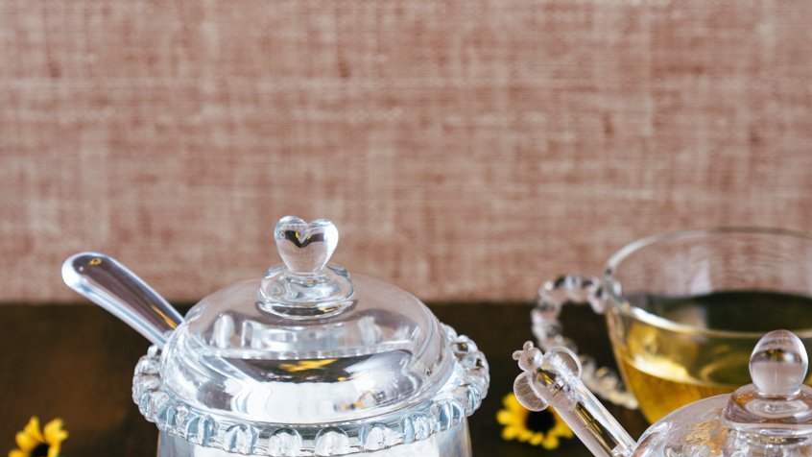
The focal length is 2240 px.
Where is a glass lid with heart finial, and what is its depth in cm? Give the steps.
Pixel: (308, 362)
Endpoints: (137, 368), (482, 359)
Span in pixels = √((482 − 137)² + (368 − 359)²) = 345 px
Real span ≈ 8.8 cm
Depth = focal length × real span ÷ span in pixels = 2240 × 8.8 ÷ 345 = 57.1 cm
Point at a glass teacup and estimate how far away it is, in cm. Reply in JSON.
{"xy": [732, 308], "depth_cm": 75.6}
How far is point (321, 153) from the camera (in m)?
0.99
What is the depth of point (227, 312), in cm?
57.1
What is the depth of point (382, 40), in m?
0.97
